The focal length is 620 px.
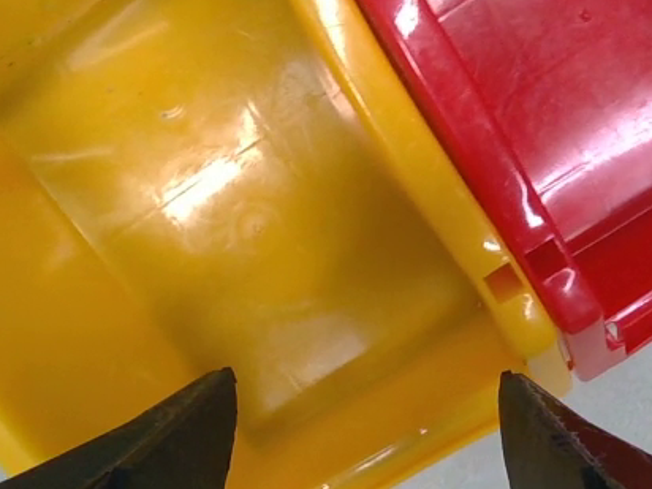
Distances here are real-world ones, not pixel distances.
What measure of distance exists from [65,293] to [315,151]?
8.4 centimetres

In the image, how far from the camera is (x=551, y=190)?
194 millimetres

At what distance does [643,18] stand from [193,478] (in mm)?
179

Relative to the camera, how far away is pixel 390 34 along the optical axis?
4.67 inches

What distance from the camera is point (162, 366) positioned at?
20.1 centimetres

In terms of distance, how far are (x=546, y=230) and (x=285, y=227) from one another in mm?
99

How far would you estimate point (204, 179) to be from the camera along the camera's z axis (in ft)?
0.667

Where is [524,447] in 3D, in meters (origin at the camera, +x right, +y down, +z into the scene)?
(0.038, 0.039, 0.114)

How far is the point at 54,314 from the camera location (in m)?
0.170

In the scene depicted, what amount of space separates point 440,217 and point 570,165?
0.088m

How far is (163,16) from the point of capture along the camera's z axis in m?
0.194

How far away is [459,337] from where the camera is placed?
195mm

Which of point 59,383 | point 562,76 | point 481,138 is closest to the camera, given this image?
point 481,138

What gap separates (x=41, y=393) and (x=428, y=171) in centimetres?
10.3

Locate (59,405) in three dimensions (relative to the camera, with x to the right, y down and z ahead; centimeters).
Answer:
(-6.3, 3.9, 15.2)

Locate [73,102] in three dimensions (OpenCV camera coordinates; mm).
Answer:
(-76, -43, 200)

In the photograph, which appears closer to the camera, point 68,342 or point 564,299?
point 564,299

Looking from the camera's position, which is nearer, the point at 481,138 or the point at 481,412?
the point at 481,138

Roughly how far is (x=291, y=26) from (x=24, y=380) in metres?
0.122

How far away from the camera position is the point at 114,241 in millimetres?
208

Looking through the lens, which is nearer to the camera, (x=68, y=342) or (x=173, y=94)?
(x=68, y=342)

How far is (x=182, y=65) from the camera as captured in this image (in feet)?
0.646

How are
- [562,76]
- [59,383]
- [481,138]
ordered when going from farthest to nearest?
[562,76], [59,383], [481,138]
